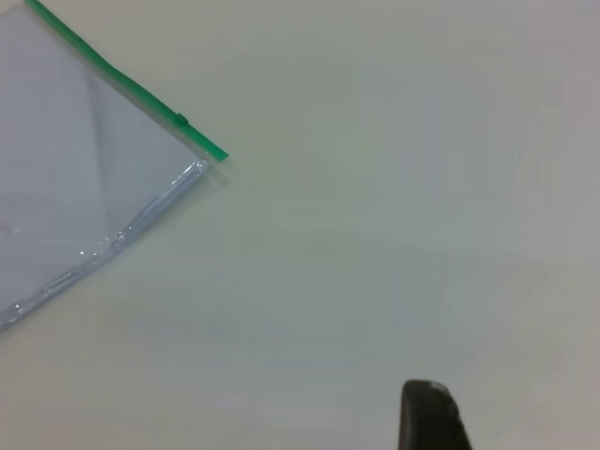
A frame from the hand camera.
How much further away from here is the spot at x=530, y=52 than the spot at x=159, y=152?
1) 94 millimeters
2) 136 millimeters
Answer: 1
How much further away from here is the spot at x=157, y=89 than the spot at x=58, y=278?
1) 78 millimeters
2) 119 millimeters
Answer: 2
How much further away from here is the spot at x=120, y=105 than the spot at x=170, y=295?
1) 70 millimeters
2) 263 millimeters
3) 169 millimeters
4) 109 millimeters
Answer: 4
How far is the spot at x=29, y=120 from where the picture was taken?
1) 6198 millimeters
2) 1333 millimeters
3) 618 millimeters
4) 2875 millimeters
Answer: 3
Measure the spot at x=530, y=52 to the spot at x=29, y=120, straight line.
1) 352 millimeters
2) 498 millimeters
Answer: 2
